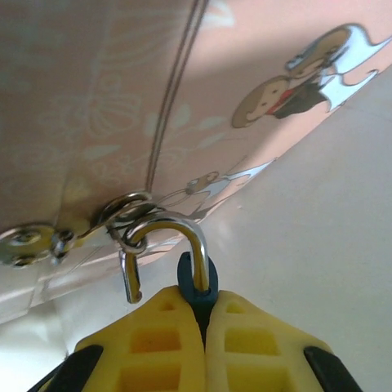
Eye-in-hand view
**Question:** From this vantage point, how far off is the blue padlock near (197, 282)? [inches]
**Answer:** Its depth is about 3.4 in.

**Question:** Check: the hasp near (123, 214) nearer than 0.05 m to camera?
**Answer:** Nope.

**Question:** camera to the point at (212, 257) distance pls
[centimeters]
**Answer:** Approximately 14.8 cm.

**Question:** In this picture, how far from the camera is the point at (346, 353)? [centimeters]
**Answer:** Its depth is about 9.9 cm.

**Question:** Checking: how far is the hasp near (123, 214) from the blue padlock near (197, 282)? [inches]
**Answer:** roughly 1.1 in

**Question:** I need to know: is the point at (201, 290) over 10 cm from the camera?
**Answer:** Nope.

